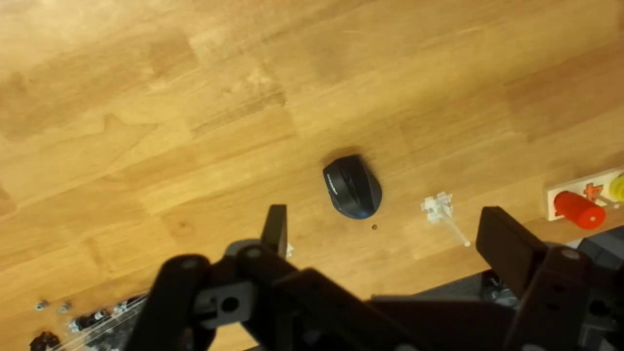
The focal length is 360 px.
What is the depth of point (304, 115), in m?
0.474
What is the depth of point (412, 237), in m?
0.559
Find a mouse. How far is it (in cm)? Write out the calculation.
Location: (354, 188)
Opposite edges: (344, 157), (364, 218)
Span in pixels = √((364 − 344)² + (218 − 157)²) = 64 px
Physical span ≈ 9.1 cm
Depth = focal length × physical span ÷ span in pixels = 360 × 9.1 ÷ 64 = 51.2 cm
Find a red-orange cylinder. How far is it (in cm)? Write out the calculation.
Location: (575, 207)
Opposite edges: (572, 221), (586, 198)
Span in pixels = √((586 − 572)² + (221 − 198)²) = 27 px
Physical span ≈ 3.7 cm
Depth = focal length × physical span ÷ span in pixels = 360 × 3.7 ÷ 27 = 49.3 cm
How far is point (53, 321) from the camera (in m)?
0.585
